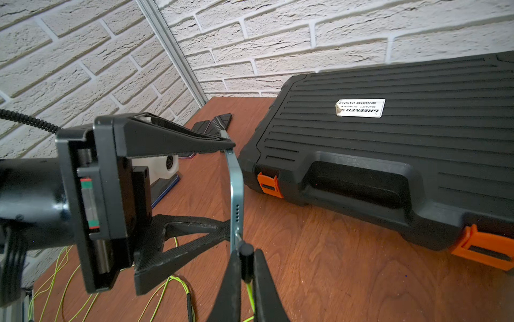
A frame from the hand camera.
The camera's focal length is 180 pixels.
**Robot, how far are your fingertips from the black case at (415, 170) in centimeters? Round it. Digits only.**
20

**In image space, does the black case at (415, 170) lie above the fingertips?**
yes

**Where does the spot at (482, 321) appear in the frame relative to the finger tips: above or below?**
below

